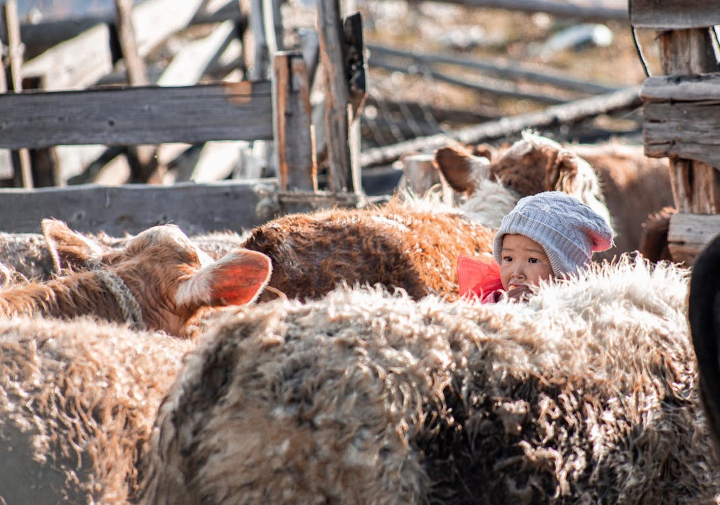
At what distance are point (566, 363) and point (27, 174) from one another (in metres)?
9.48

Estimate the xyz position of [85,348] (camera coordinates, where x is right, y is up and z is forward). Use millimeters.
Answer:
(-633, -222, 3387)

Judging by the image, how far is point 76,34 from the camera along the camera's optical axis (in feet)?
50.7

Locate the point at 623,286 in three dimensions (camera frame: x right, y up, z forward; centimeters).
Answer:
(69, -9, 382)

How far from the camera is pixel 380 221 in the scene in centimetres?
641

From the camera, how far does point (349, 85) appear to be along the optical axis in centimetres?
893

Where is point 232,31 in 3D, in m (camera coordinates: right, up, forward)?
(-1.51, 2.62, 17.44)

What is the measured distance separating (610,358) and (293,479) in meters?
0.95

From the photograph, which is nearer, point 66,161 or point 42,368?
point 42,368

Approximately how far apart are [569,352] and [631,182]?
10326 mm

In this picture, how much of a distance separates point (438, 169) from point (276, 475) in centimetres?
648

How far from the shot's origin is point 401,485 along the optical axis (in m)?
2.81

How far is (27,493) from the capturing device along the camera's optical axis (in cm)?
305

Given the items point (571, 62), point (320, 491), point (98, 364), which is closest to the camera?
point (320, 491)

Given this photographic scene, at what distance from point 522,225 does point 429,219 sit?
1385 mm

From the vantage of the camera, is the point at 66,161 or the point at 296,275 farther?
the point at 66,161

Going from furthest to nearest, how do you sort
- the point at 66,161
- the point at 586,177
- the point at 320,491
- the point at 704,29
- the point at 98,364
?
the point at 66,161, the point at 586,177, the point at 704,29, the point at 98,364, the point at 320,491

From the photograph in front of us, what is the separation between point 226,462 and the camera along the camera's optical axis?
2828 mm

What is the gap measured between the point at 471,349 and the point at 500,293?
2.39m

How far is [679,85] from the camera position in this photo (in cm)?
700

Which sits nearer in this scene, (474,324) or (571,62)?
(474,324)

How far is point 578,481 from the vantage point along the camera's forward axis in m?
3.08

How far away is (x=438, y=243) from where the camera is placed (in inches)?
255
